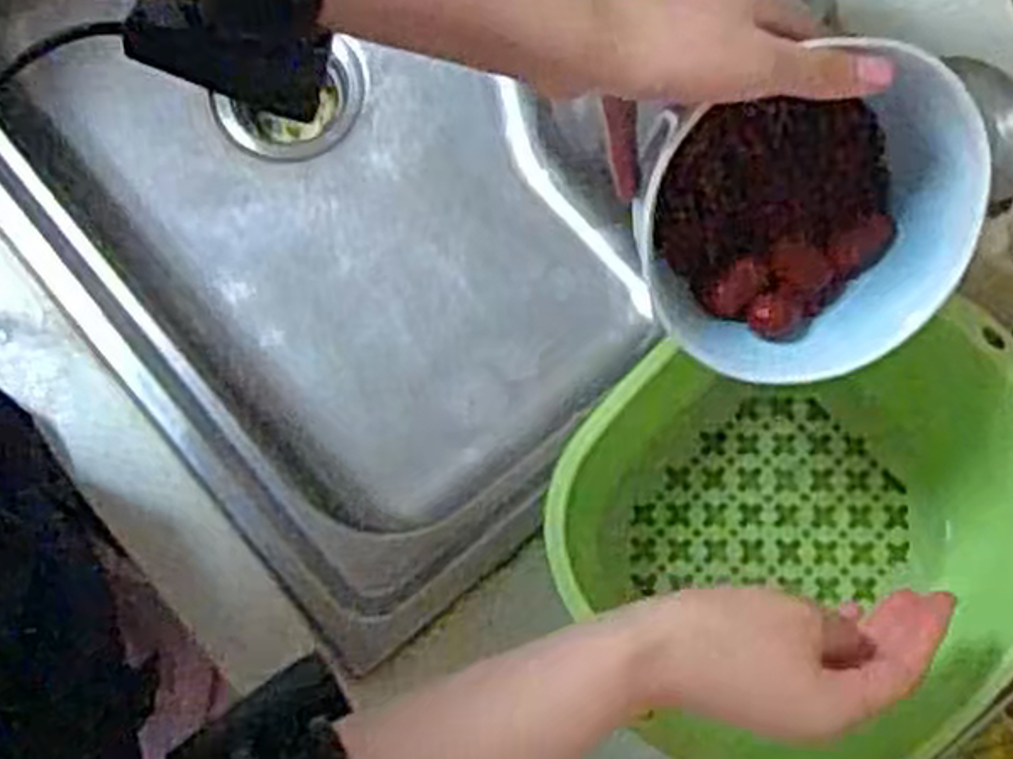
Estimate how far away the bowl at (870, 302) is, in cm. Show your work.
Edges: (633, 208), (990, 206)
Real span ≈ 14.7 cm
Span in the image = √((990 - 633)² + (208 - 206)²) = 357 px
Focal length ≈ 1250 px
Distance from the camera = focal length · real span / span in the image = 1250 · 14.7 / 357 = 51.5 cm
